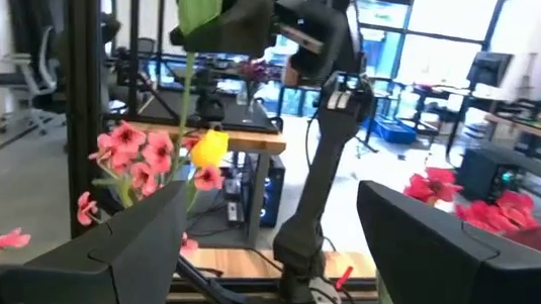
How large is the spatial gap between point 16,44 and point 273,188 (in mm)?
3318

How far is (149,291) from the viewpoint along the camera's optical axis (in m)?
0.073

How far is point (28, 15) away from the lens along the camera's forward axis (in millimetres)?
3252

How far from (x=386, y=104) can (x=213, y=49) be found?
520.4 cm

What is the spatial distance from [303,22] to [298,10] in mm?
11

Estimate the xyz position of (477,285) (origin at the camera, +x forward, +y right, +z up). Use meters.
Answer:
(0.064, 0.038, -0.025)

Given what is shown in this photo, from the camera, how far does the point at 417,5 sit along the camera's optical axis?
15.645ft

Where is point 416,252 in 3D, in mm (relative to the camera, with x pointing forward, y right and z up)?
(81, 34, -24)

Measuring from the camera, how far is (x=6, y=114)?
3358 mm

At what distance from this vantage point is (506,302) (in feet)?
0.192

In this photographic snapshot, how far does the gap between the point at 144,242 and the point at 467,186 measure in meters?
3.809

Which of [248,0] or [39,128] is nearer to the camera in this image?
[248,0]

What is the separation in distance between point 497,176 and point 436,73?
249.3 cm

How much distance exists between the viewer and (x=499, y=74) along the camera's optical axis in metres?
3.485

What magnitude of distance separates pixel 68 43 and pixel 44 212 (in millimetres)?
2111

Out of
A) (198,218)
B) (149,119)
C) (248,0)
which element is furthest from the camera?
(198,218)

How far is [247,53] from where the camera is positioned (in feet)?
0.949

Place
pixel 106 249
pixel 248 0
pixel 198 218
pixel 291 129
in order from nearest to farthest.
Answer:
pixel 106 249 < pixel 248 0 < pixel 198 218 < pixel 291 129

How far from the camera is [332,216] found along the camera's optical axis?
2.646m

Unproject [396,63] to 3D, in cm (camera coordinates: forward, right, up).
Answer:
(499.6, 188.4, 133.7)

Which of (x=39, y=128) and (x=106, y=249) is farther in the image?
(x=39, y=128)

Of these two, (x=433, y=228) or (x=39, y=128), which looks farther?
(x=39, y=128)

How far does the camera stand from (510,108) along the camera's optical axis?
3.537 m
